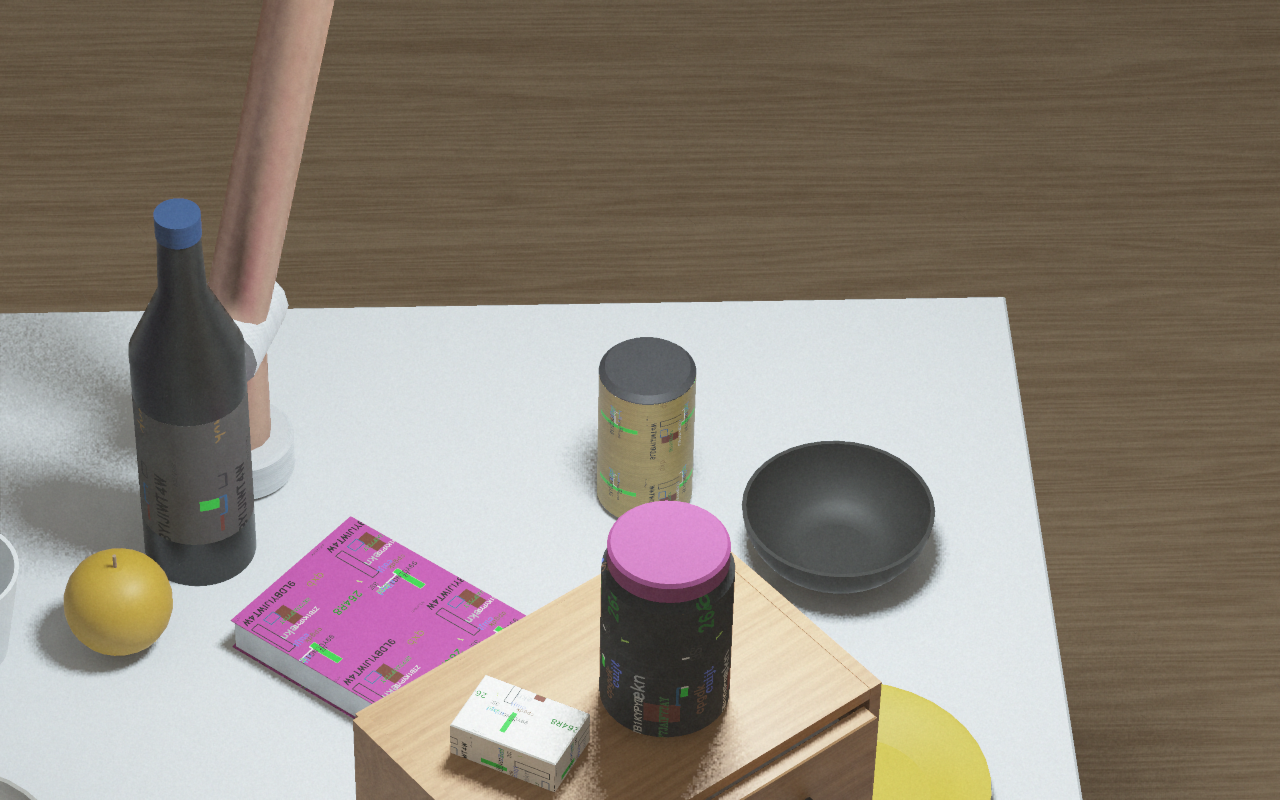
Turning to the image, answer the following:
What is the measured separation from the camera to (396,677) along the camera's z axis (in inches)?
114.75

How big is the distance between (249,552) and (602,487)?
9.67 inches

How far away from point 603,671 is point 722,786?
94 mm

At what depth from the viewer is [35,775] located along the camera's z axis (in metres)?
2.882

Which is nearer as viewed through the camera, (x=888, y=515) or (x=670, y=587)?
(x=670, y=587)

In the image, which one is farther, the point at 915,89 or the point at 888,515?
the point at 915,89

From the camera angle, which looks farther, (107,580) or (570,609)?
(107,580)

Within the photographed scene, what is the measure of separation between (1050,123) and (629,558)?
2.315 m

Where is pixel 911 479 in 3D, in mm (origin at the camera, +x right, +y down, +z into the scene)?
(185, 54, 3038)

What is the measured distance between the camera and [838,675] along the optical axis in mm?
2584

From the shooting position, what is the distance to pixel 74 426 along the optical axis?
3.119 metres

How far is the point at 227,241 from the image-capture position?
115.04 inches

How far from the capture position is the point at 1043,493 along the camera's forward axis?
169.59 inches

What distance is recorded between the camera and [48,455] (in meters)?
3.097

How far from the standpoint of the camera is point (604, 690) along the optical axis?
2544mm

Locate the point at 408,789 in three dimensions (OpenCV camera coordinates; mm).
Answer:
(-132, 222, 2531)

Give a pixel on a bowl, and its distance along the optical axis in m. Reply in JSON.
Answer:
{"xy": [838, 515], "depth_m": 3.061}

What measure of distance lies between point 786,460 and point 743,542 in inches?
2.50

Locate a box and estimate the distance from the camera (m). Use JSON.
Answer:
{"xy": [520, 733], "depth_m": 2.513}
